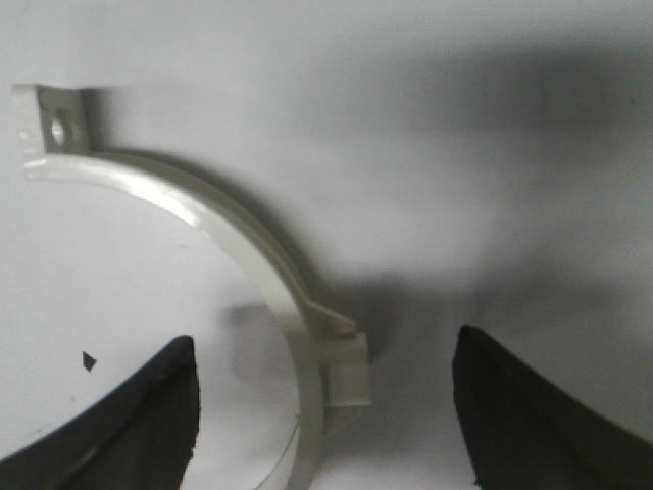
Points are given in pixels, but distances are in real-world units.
The distance of point (552, 279) from point (177, 372) is about 0.101 m.
The actual distance between point (410, 107) and point (571, 359) is close to 0.083 m.
The Euclidean distance from point (340, 403) to point (274, 80) measures 0.085 m.
Point (274, 80) appears at a camera distance of 0.131 m.
Point (340, 403) sits 0.128 m from the camera.
